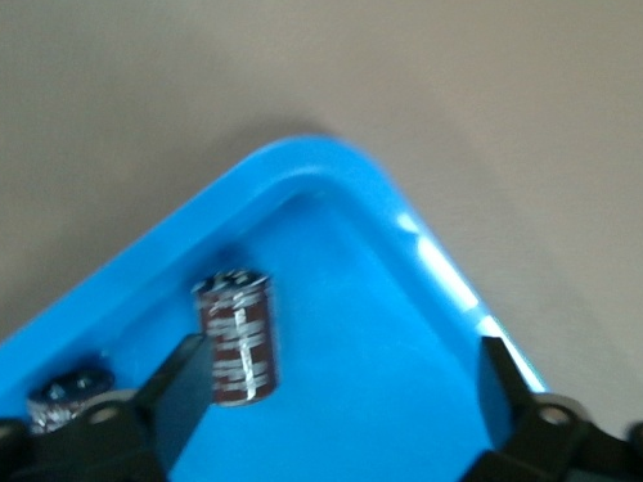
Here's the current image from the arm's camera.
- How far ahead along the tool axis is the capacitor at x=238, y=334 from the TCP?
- 1.7cm.
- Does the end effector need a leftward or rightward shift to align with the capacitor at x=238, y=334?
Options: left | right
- left
